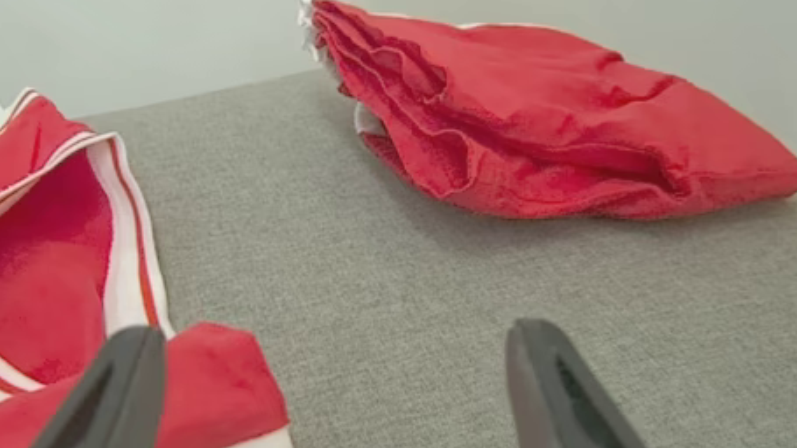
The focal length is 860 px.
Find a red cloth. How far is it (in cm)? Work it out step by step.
Position in the image: (540, 132)
Endpoints: (357, 100), (796, 158)
Span in the image = sqrt((796 - 357)**2 + (158 - 100)**2) = 443 px
Physical span ~ 16.6 cm
Distance = focal length * physical span / span in the image = 860 * 16.6 / 443 = 32.2 cm
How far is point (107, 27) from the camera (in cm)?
59.6
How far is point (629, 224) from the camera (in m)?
0.313
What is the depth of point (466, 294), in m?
0.282
